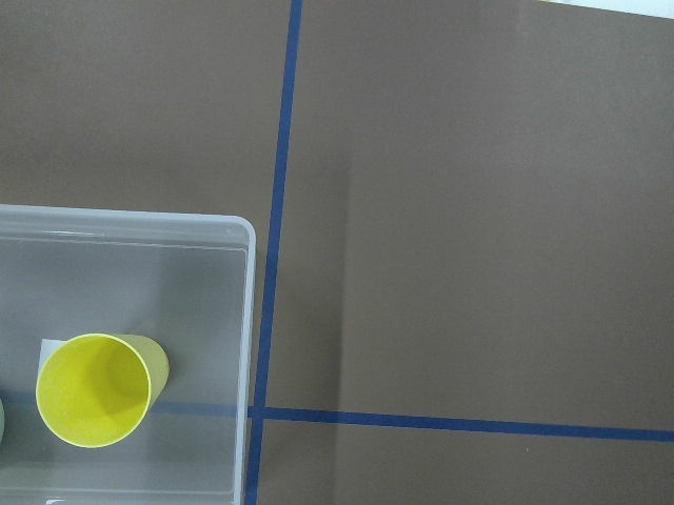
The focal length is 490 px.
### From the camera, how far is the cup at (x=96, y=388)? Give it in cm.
The depth is 39.4 cm.

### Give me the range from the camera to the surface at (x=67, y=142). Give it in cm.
The camera is 42.5 cm from the surface at (x=67, y=142).

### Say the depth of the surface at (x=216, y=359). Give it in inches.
About 16.6 in.

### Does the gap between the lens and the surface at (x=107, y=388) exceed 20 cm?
Yes

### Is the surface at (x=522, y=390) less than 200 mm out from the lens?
No

